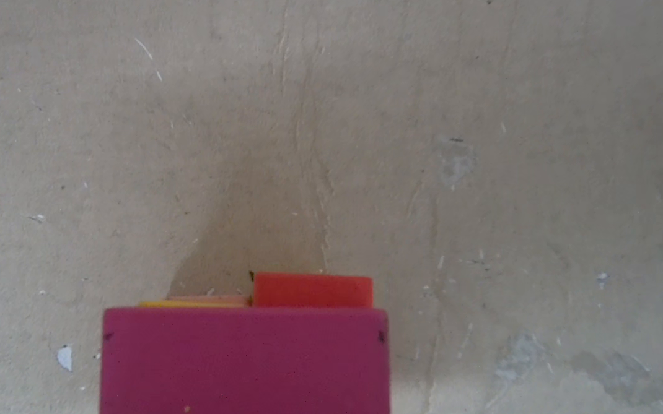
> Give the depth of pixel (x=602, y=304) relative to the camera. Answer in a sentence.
The depth of pixel (x=602, y=304) is 0.167 m.
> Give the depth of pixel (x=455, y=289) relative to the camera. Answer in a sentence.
The depth of pixel (x=455, y=289) is 0.157 m.
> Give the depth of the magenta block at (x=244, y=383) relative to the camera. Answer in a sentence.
The depth of the magenta block at (x=244, y=383) is 0.081 m.
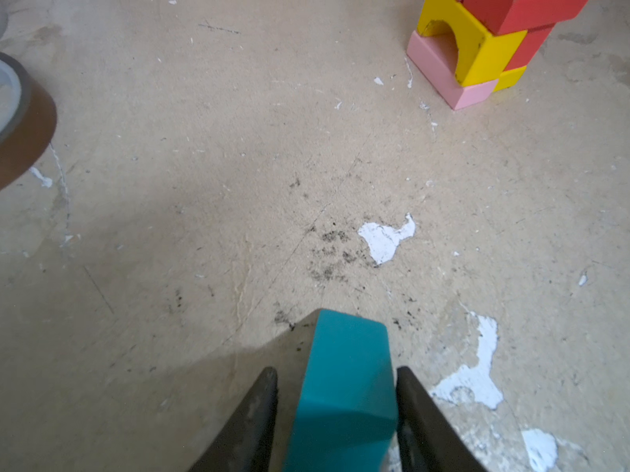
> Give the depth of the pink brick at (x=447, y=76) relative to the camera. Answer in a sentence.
The depth of the pink brick at (x=447, y=76) is 0.163 m.
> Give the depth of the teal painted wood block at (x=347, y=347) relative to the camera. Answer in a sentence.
The depth of the teal painted wood block at (x=347, y=347) is 0.095 m.
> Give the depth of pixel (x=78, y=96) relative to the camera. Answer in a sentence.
The depth of pixel (x=78, y=96) is 0.164 m.
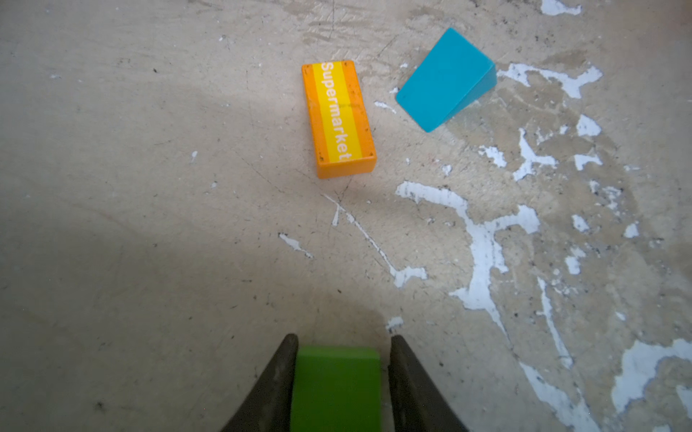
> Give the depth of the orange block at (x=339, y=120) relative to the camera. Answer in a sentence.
The depth of the orange block at (x=339, y=120) is 0.117 m.
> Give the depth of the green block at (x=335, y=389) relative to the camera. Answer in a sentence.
The depth of the green block at (x=335, y=389) is 0.082 m.
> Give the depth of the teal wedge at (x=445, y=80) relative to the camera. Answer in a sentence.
The depth of the teal wedge at (x=445, y=80) is 0.125 m.
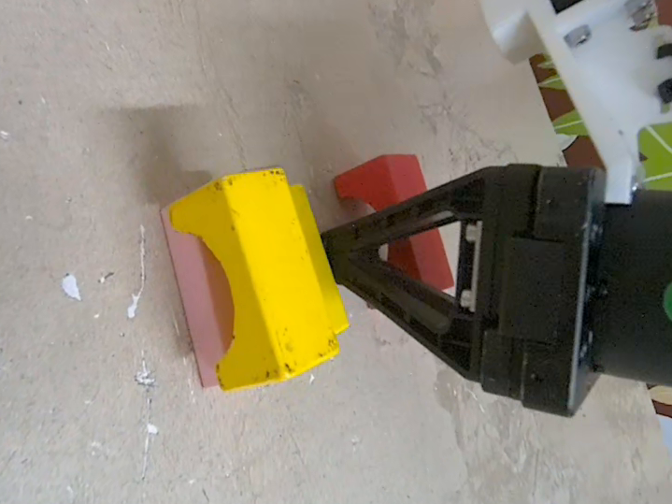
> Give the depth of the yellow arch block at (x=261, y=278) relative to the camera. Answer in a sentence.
The depth of the yellow arch block at (x=261, y=278) is 0.180 m.
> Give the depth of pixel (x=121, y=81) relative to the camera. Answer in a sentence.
The depth of pixel (x=121, y=81) is 0.214 m.
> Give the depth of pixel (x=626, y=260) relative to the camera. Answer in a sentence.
The depth of pixel (x=626, y=260) is 0.197 m.
